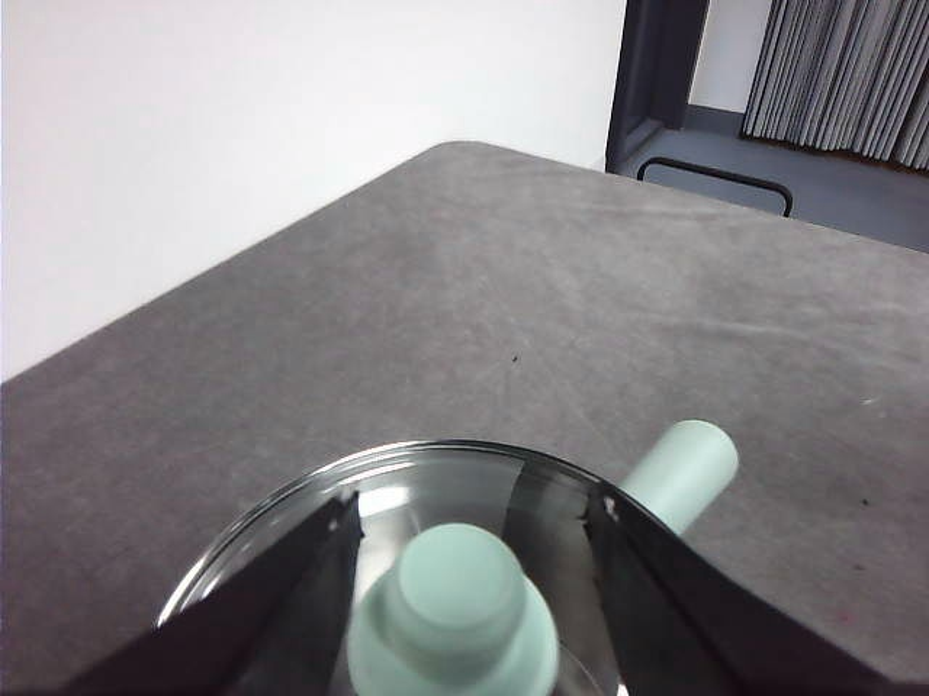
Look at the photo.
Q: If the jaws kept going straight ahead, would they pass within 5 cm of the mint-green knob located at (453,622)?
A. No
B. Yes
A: B
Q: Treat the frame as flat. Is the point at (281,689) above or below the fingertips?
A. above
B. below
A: B
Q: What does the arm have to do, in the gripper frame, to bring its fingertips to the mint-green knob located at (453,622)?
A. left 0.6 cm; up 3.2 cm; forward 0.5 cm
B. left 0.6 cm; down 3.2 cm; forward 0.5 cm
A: B
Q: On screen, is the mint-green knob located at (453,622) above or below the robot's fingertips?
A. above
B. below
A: B
